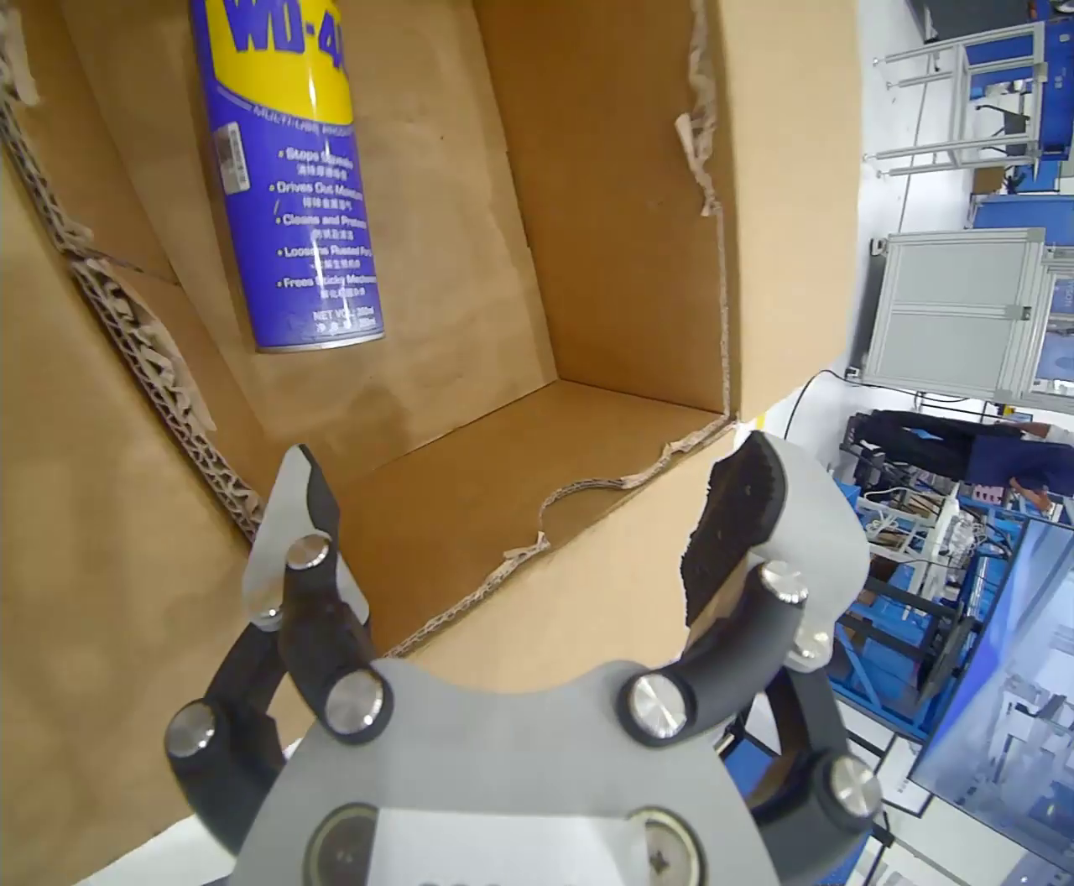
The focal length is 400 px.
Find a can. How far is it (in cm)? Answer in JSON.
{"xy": [270, 59], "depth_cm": 14.6}
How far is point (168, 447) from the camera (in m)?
0.10
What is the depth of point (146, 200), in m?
0.18
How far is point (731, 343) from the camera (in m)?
0.21
